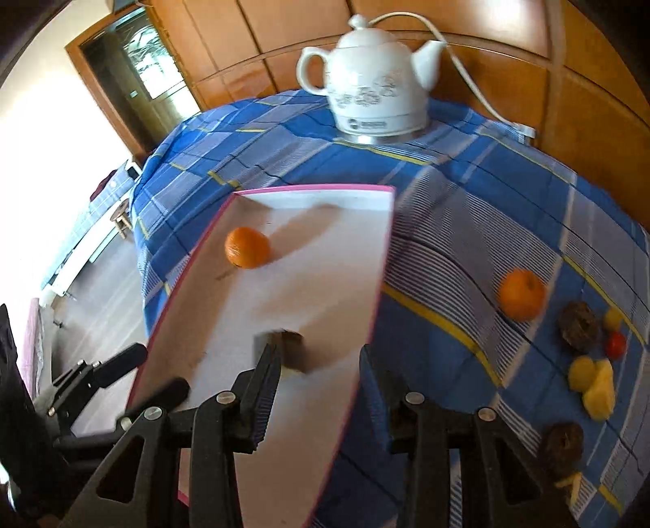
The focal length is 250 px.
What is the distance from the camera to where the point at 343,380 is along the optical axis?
0.162 meters

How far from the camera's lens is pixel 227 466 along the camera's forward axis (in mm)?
48

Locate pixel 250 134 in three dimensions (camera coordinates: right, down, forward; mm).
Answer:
(-152, -330, 465)

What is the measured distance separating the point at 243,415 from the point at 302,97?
0.709 m

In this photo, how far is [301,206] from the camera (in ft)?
0.865

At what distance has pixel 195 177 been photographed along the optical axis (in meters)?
0.433

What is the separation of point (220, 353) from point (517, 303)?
0.238 m

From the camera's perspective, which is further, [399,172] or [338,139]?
[338,139]

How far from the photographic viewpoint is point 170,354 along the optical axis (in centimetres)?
21.2

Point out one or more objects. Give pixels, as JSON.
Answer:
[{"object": "small red fruit", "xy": [616, 344]}]

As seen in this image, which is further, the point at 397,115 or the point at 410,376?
the point at 397,115

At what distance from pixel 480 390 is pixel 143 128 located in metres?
4.620

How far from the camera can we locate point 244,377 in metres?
0.089

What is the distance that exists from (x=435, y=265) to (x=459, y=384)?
0.291 feet

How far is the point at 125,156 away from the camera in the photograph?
5.545ft

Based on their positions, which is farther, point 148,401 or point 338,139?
point 338,139

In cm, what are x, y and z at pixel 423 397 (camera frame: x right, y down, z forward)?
(3.6, 4.0, 7.6)

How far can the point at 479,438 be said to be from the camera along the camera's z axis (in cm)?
5.2
